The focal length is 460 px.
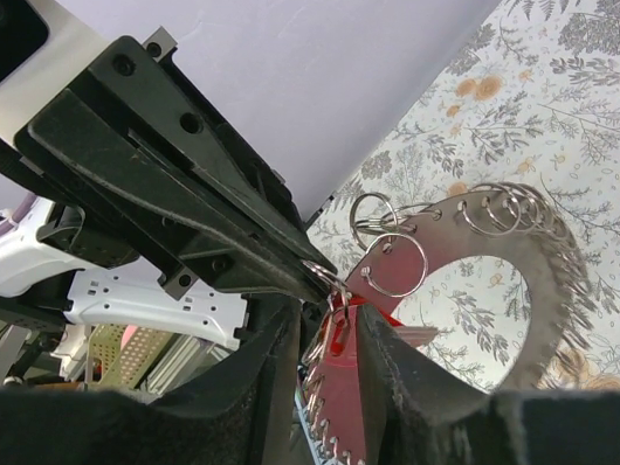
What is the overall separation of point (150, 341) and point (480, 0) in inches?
36.20

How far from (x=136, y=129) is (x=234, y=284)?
0.245 feet

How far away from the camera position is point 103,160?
0.566 ft

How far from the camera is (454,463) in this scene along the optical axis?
0.040m

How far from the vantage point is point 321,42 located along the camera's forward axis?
71.4 centimetres

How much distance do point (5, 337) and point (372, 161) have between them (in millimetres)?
674

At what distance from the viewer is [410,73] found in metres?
0.781

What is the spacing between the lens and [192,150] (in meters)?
0.175

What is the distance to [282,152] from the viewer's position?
0.796 meters

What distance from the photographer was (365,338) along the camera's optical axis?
11.2 centimetres

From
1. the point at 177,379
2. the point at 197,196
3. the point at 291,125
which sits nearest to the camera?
the point at 197,196

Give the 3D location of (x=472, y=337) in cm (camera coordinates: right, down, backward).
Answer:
(17.4, 11.2, -47.9)

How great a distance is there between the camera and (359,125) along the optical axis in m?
0.808

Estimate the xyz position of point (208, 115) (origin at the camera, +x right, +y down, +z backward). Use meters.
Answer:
(-0.047, -0.055, -0.218)

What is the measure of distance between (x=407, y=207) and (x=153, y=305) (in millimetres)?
349

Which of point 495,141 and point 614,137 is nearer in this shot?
point 614,137

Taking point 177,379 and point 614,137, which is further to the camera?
point 177,379

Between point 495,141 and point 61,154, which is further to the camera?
point 495,141

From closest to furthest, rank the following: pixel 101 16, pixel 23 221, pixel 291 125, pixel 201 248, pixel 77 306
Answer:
pixel 201 248
pixel 23 221
pixel 77 306
pixel 101 16
pixel 291 125

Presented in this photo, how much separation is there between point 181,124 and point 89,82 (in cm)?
3.8

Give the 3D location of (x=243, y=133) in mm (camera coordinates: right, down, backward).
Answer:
(-107, -160, -759)

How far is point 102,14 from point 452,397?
27.26 inches

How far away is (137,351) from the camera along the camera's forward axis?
1.019 metres
